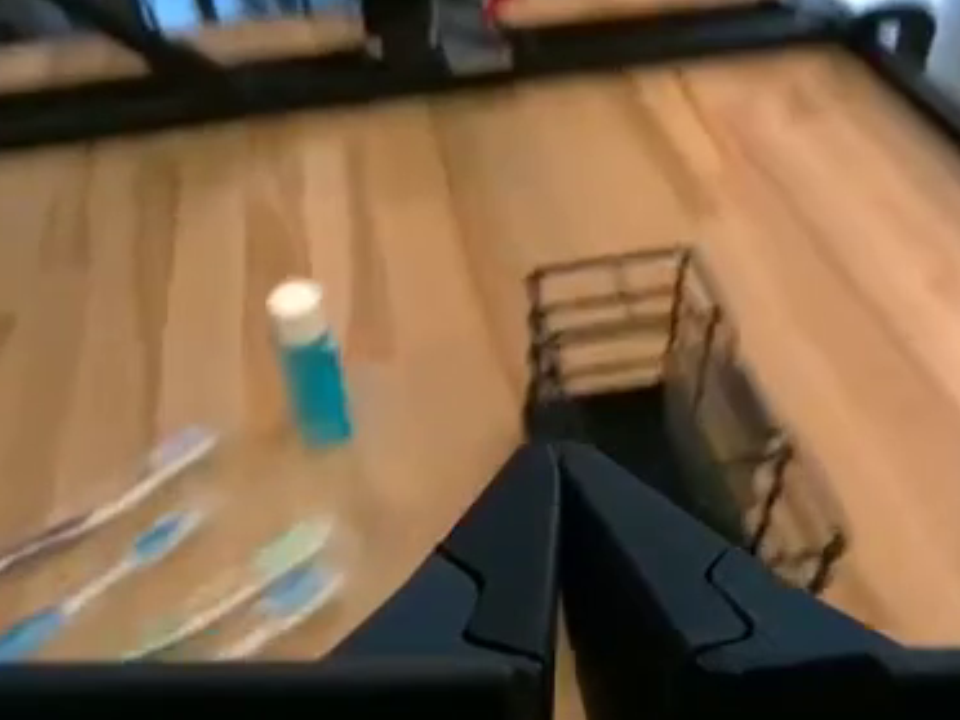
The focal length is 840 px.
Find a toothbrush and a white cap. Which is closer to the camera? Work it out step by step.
Toothbrush: pixel (179, 452), depth ≈ 41.2 cm
White cap: pixel (295, 298), depth ≈ 36.4 cm
Comparison: 36.4 < 41.2
Answer: white cap
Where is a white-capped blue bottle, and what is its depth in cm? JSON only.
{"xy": [313, 367], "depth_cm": 38.2}
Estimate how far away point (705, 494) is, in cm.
37.7
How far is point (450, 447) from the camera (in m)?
0.417
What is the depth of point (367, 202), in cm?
56.6
